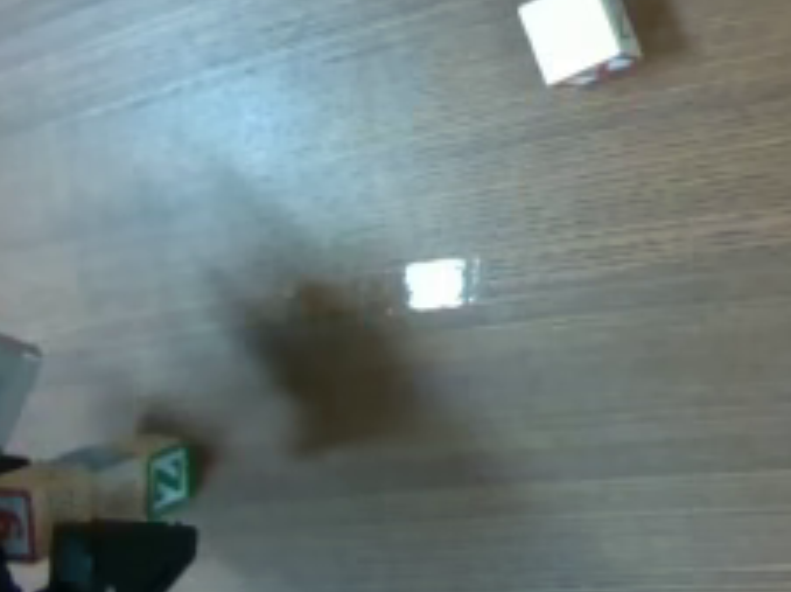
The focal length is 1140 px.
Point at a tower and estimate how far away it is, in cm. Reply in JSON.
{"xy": [78, 474], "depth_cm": 44.3}
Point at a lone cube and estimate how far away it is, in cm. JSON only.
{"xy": [579, 29], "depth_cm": 40.4}
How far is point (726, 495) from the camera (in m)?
0.427
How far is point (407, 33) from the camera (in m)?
0.456
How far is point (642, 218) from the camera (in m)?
0.431
